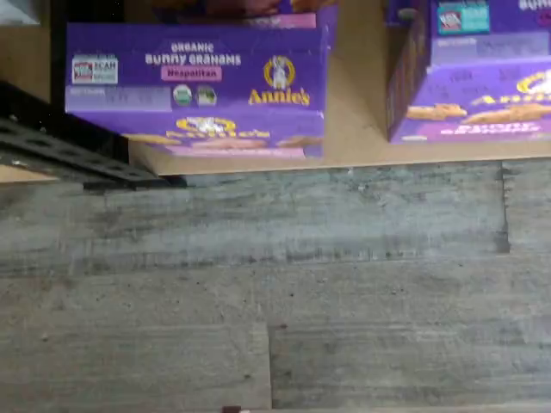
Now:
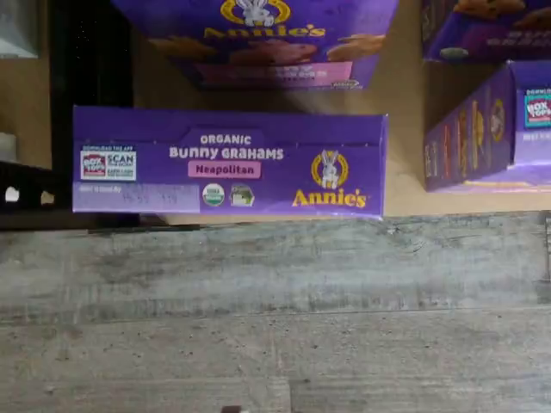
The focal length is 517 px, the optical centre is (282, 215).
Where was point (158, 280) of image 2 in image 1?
[148, 235]
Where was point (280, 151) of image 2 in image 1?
[238, 56]
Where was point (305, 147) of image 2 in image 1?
[258, 54]
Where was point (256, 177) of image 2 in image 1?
[218, 80]
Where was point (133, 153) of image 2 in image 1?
[115, 60]
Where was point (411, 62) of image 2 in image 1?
[375, 27]
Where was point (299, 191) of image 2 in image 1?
[253, 91]
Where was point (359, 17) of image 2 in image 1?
out of view
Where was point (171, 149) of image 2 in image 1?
[147, 56]
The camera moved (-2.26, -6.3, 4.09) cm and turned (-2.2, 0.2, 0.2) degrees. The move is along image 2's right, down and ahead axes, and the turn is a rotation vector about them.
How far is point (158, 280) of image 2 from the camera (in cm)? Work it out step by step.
In image 1: (148, 235)
Lens distortion: small
With the camera's turn undone = (148, 235) rotated by (2.2, -0.2, -0.2) degrees = (146, 216)
Parallax in y = 216 - 280 = -64 px
Pixels from centre = 216 - 215 = 1 px
Depth = (focal length · move down - pixels from centre · move ahead) / parallax = (517 · (-6.3) - 1 · 4.09) / (-64) = (-3257.1 - 4.09) / (-64) = -3261.19 / (-64) = 51.0 cm
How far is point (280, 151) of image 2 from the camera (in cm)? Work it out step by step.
In image 1: (238, 56)
Lens distortion: small
With the camera's turn undone = (238, 56) rotated by (2.2, -0.2, -0.2) degrees = (235, 34)
Parallax in y = 34 - 151 = -117 px
Pixels from centre = 34 - 215 = -181 px
Depth = (focal length · move down - pixels from centre · move ahead) / parallax = (517 · (-6.3) - (-181) · 4.09) / (-117) = (-3257.1 - (-740.29)) / (-117) = -2516.81 / (-117) = 21.5 cm
